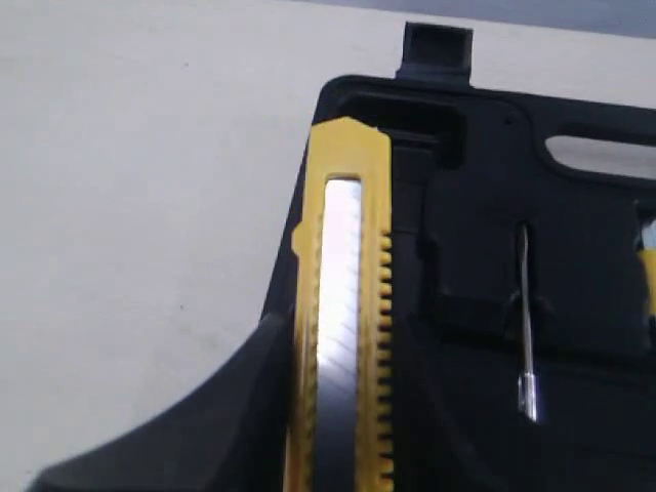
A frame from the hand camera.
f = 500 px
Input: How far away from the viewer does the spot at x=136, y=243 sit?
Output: 21.3 centimeters.
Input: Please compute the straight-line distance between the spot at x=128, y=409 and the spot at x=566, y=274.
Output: 15.5 centimeters.
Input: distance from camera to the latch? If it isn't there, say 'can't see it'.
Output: 23.0 centimeters.
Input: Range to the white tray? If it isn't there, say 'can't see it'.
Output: can't see it
